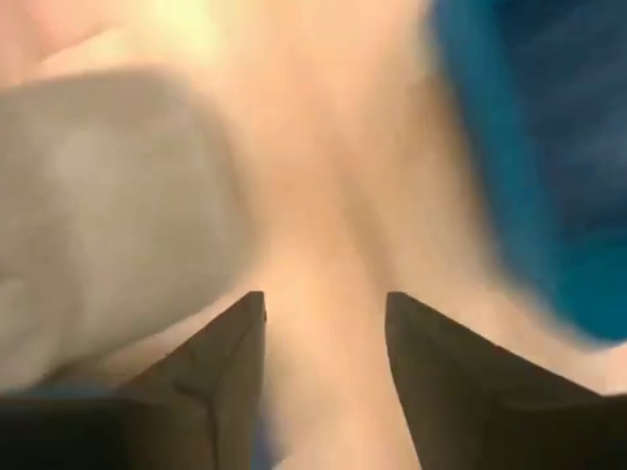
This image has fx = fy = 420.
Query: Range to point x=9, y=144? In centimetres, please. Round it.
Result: 23
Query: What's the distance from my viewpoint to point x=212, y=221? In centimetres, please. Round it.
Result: 24
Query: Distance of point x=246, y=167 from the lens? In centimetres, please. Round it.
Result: 23
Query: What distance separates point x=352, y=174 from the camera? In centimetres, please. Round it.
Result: 24
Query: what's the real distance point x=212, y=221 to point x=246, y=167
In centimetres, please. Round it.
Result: 4
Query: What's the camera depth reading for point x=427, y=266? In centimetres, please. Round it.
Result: 24
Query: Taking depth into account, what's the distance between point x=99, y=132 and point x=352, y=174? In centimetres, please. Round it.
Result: 14
